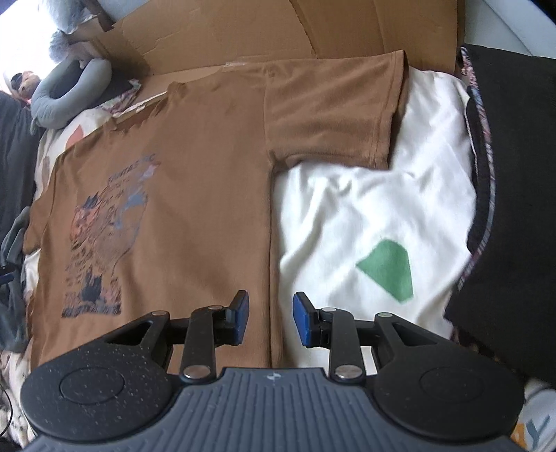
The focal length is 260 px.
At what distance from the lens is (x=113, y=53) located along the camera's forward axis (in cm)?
51.5

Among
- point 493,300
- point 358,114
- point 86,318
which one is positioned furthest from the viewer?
point 86,318

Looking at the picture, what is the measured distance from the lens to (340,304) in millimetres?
205

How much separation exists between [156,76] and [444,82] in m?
0.710

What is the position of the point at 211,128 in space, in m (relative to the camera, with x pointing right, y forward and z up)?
(-0.092, 0.341, 0.154)

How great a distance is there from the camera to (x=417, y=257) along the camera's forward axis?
0.644ft

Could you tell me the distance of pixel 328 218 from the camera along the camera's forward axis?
0.238 metres

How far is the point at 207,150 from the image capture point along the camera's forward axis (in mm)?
323

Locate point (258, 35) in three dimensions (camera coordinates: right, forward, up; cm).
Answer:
(-3.1, 37.0, 36.5)

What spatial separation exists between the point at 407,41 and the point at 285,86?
0.194m

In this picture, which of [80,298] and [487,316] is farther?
[80,298]

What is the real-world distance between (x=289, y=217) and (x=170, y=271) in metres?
0.139

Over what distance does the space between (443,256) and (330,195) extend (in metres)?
0.120

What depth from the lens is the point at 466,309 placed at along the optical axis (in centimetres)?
13.8

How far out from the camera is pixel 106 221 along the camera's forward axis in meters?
0.341

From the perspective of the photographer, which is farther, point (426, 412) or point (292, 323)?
point (292, 323)

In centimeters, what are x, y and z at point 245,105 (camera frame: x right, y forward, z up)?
(-4.3, 33.8, 18.6)

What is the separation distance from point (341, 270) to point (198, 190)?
0.189 m

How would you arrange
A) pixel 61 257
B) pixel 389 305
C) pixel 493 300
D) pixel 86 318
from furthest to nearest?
pixel 61 257 → pixel 86 318 → pixel 389 305 → pixel 493 300

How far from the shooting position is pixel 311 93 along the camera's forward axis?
0.299m

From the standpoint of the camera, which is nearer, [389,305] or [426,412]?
[426,412]

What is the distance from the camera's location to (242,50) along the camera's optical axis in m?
0.421

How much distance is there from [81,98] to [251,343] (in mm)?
725
